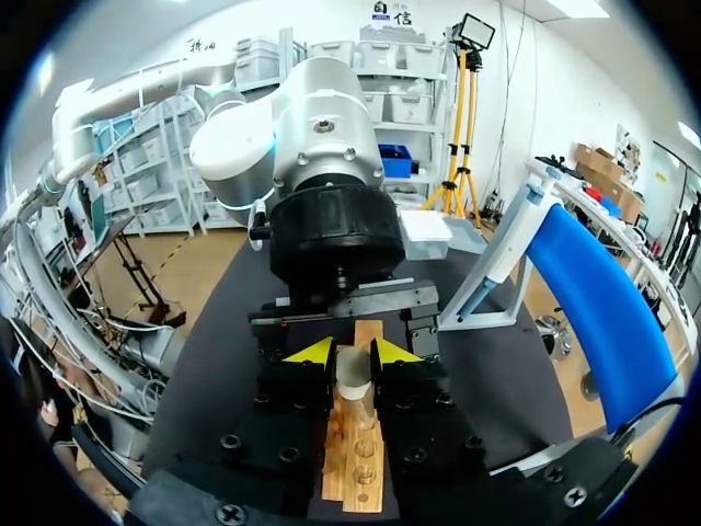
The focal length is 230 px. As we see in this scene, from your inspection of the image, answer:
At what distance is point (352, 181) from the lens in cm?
16.7

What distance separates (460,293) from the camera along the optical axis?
0.328m

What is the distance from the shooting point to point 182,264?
1749 millimetres

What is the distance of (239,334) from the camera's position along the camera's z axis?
368 millimetres

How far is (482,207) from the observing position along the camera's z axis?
7.642ft

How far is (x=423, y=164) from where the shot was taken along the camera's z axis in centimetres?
196.3

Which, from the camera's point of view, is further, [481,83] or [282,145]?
[481,83]

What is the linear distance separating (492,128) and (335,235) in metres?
2.555

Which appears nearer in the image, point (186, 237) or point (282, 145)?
point (282, 145)

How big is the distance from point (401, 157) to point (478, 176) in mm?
975

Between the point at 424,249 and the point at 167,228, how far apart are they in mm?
2933

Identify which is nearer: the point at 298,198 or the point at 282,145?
the point at 298,198

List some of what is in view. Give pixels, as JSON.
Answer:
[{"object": "stopper", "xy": [354, 377]}]

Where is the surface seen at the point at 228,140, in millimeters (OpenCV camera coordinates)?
(-129, -118, 188)

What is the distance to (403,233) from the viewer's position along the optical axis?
541 millimetres

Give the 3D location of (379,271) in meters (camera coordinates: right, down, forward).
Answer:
(0.014, 0.008, 0.130)

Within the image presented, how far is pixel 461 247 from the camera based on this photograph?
506 millimetres

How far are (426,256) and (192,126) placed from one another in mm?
2258
